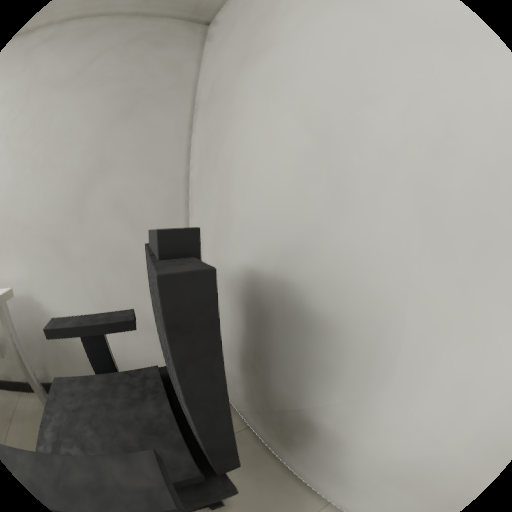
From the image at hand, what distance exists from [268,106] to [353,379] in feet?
2.314

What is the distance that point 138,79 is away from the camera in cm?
77.8

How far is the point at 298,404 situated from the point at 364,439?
0.231m

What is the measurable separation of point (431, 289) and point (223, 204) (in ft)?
2.273

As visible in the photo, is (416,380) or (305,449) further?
(305,449)

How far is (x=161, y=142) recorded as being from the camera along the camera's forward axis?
3.246 ft

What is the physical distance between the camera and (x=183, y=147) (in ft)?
3.523

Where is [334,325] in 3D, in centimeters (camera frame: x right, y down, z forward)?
(15.7, 13.9, 35.6)

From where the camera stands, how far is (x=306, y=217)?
0.397m

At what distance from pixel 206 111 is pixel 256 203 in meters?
0.760

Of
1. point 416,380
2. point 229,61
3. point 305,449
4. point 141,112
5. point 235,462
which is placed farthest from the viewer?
point 141,112

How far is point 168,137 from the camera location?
3.302 feet

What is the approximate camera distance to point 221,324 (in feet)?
2.868

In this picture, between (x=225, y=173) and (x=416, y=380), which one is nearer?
(x=416, y=380)

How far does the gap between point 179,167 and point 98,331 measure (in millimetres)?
1013

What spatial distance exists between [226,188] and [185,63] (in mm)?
1298

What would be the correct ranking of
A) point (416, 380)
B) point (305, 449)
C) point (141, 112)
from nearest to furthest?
point (416, 380) < point (305, 449) < point (141, 112)

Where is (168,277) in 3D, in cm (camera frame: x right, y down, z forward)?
(-7.9, 1.9, 16.6)

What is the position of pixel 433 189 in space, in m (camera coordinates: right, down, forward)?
(0.244, -0.091, 0.182)

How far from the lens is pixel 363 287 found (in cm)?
30.0

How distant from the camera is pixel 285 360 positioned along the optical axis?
1.626 feet

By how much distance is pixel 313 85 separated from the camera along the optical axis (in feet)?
1.019

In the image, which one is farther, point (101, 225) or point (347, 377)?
point (101, 225)
